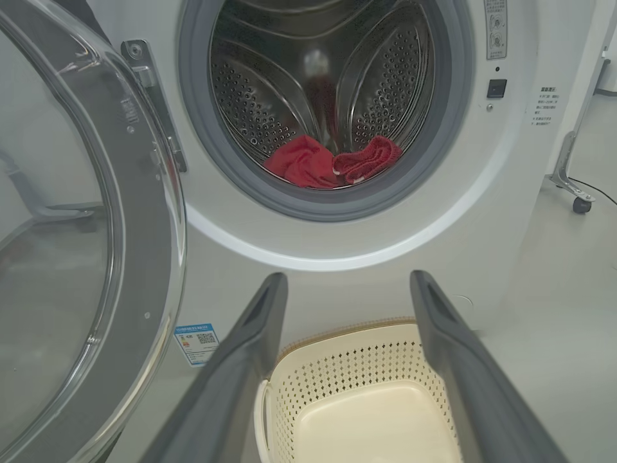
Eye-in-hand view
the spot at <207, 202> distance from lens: 0.40 m
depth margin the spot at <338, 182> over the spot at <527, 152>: 0.11 m
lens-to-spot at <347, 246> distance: 0.44 m
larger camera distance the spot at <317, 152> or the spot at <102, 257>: The spot at <317, 152>
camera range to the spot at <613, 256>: 0.72 m
